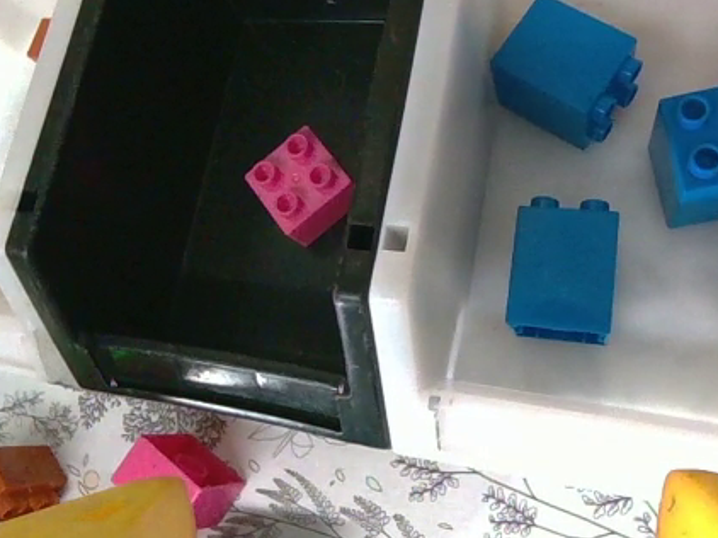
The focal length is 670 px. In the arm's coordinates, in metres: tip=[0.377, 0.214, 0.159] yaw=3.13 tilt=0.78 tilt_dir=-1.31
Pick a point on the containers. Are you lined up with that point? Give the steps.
Containers: at (601, 434)
Spot straight below the gripper: (530, 480)
Error right in the image ≈ 0.025 m
Error up in the image ≈ 0.012 m
Image right, in the arm's axes = (cos(yaw), sin(yaw)) = (cos(3.13), sin(3.13)) = (-1.000, 0.012)
Image up, in the arm's axes = (-sin(yaw), cos(yaw)) = (-0.012, -1.000)
Move = error right · image right + error up · image up = 0.025 · (-1.000, 0.012) + 0.012 · (-0.012, -1.000) = (-0.025, -0.012) m
New position = tip + move = (0.377, 0.214) + (-0.025, -0.012) = (0.352, 0.202) m
Distance to move = √((-0.025)² + (-0.012)²) = 0.028 m
Lined up (within 0.02 m)? 0.028 ≥ 0.02, so no
